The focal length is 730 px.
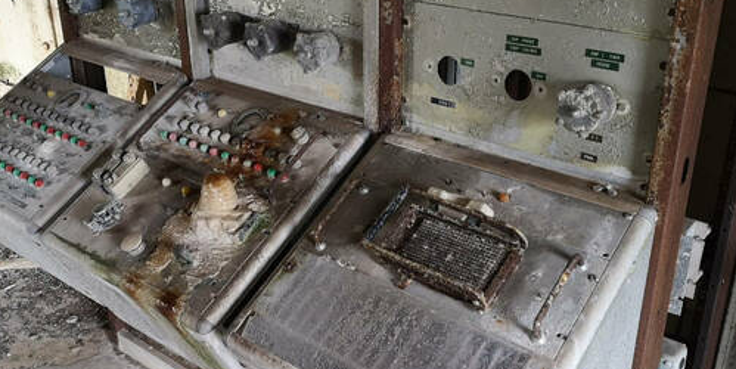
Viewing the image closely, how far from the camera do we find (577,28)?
155 centimetres

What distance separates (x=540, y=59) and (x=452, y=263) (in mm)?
497

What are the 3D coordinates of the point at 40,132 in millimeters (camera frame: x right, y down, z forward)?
(-1081, -173, 2446)

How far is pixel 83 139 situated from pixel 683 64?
176 centimetres

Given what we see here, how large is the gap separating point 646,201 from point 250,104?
116 centimetres

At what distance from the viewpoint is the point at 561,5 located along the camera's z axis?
5.10ft

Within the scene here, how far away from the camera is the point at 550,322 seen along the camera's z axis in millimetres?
1421

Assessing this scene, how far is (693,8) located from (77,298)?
3010mm

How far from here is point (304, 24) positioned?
2.07 metres

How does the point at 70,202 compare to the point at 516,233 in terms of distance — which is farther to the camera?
the point at 70,202

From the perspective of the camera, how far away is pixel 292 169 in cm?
191

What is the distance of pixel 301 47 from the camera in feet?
6.49

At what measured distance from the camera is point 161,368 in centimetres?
288

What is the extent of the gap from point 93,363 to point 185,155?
1.36 m

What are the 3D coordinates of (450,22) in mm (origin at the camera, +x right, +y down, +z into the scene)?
(195, -382, 1733)

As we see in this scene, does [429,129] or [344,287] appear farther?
[429,129]

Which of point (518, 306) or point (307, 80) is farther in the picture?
point (307, 80)

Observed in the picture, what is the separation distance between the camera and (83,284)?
2400 mm

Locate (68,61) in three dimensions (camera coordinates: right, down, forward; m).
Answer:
(-1.15, -0.47, 2.85)

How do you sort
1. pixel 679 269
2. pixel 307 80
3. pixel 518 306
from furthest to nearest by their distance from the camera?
pixel 307 80, pixel 679 269, pixel 518 306

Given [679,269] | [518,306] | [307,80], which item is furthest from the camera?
[307,80]

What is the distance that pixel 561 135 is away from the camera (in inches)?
65.7

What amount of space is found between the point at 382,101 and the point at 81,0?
4.08 feet
